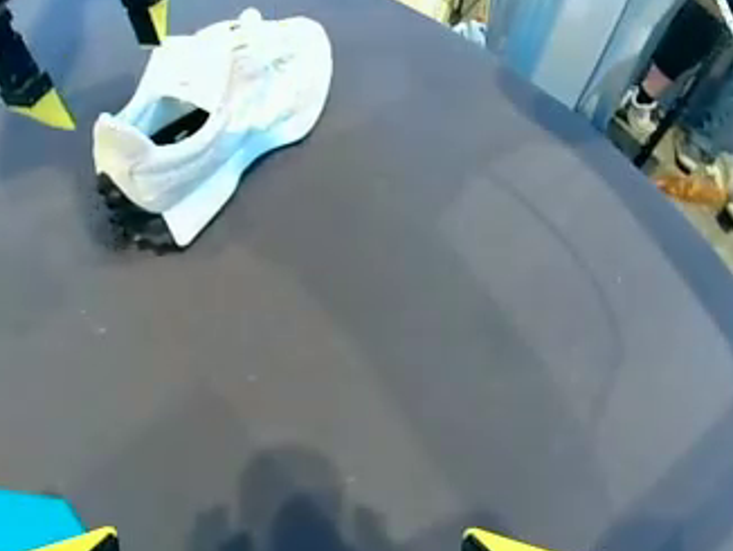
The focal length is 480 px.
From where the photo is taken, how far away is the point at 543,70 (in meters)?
0.811

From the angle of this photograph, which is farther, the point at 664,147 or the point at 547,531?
the point at 664,147

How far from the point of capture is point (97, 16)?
0.558m

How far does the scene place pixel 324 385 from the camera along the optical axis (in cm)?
33.0

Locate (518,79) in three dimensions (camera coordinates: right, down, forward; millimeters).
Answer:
(190, -242, 529)

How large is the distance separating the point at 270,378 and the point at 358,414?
0.068m

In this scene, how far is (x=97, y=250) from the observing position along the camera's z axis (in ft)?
1.196

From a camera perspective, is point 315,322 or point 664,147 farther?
point 664,147

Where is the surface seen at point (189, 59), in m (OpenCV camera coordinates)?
(-0.134, -0.182, 0.341)

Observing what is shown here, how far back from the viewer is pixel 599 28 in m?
0.695

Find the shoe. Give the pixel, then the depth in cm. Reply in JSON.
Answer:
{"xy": [216, 113], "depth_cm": 33.0}

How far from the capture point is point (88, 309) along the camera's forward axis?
33.8 centimetres

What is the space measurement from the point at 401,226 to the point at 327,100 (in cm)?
17.1

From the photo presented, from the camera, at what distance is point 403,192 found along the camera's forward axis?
42.0cm

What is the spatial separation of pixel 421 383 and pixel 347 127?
10.16 inches

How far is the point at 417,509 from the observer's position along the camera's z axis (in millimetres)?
295

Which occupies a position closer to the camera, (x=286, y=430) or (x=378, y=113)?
(x=286, y=430)

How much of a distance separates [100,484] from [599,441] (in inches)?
15.09
